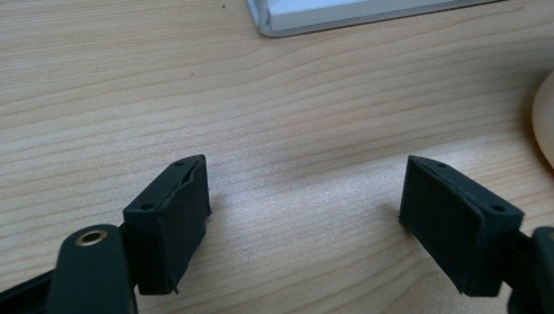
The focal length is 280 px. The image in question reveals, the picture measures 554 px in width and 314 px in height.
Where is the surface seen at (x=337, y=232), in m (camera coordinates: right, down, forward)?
(0.022, 0.027, 0.102)

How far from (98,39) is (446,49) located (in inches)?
7.31

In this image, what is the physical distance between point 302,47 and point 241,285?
0.384ft

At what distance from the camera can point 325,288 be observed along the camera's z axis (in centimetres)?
9.3

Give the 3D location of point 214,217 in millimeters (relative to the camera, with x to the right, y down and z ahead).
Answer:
(-23, 22, 104)

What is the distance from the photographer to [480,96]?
0.132m

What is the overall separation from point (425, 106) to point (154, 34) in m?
0.144

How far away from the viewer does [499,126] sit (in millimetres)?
124

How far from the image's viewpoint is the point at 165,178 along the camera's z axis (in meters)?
0.076

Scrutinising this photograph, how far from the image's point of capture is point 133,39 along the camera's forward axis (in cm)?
15.2

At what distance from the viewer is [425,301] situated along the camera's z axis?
0.091 meters

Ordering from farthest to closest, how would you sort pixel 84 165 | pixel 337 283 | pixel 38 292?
1. pixel 84 165
2. pixel 337 283
3. pixel 38 292

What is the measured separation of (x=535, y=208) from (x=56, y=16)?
25.2 centimetres

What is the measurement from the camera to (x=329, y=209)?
0.106 m

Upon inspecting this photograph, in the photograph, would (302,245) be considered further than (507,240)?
Yes

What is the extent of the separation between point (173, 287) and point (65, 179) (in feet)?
0.253

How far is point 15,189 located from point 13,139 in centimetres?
2.6

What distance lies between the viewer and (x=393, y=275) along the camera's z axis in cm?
9.4

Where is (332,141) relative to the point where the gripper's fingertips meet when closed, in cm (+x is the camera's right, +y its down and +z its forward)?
(1.4, -1.4, 0.7)

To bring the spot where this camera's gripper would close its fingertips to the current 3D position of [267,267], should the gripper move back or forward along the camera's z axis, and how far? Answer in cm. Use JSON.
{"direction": "back", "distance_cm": 1.8}

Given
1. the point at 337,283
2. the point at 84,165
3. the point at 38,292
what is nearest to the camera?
the point at 38,292

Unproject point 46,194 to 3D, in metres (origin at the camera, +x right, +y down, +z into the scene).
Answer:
(-0.089, 0.014, 0.109)

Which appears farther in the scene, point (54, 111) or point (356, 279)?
point (54, 111)

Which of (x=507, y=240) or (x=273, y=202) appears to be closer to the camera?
(x=507, y=240)

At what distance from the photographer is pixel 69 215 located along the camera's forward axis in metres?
0.105

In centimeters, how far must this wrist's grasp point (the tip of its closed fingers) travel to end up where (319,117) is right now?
3.0

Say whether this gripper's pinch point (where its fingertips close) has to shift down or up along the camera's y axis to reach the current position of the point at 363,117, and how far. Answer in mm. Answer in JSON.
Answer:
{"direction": "up", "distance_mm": 25}
